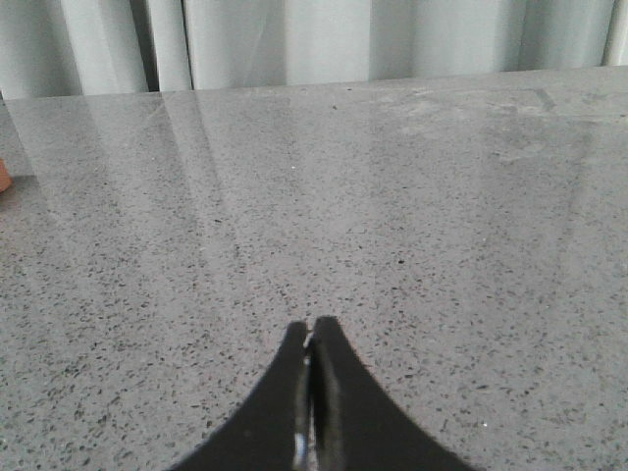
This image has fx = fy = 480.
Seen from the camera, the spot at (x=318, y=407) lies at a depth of 0.093 m.
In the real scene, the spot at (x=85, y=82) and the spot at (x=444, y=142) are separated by 0.483 m, point to point.
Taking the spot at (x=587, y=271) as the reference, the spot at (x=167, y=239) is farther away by 0.052 m.
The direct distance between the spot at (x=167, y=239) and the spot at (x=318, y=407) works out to 0.231 m.
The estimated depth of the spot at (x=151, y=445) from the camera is 0.177 m.
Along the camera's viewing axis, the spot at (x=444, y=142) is 0.421 m out.
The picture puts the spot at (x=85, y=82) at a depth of 0.643 m.
